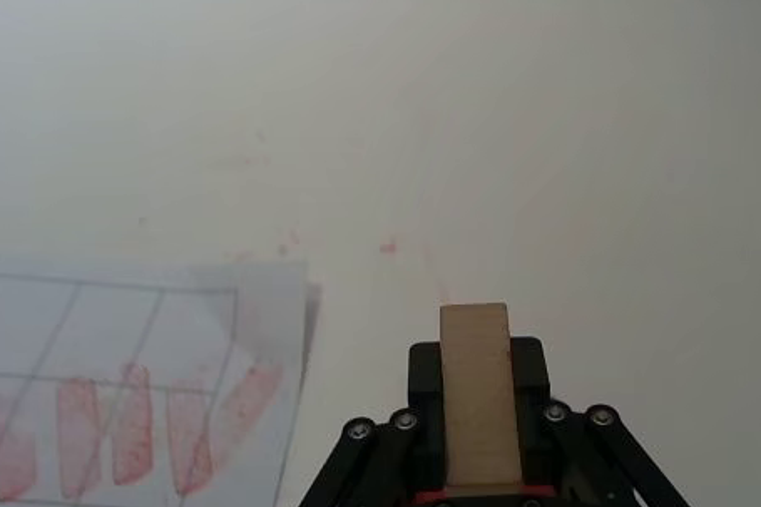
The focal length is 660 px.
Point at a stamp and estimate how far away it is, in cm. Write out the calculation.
Position in the image: (477, 414)
Opposite edges: (444, 401), (514, 398)
Span in the image = √((514 − 444)² + (401 − 398)²) = 70 px
Real span ≈ 1.6 cm
Distance from the camera = focal length × real span / span in the image = 660 × 1.6 / 70 = 15.1 cm
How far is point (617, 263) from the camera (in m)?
0.274
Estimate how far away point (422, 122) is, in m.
0.317
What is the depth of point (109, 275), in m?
0.261
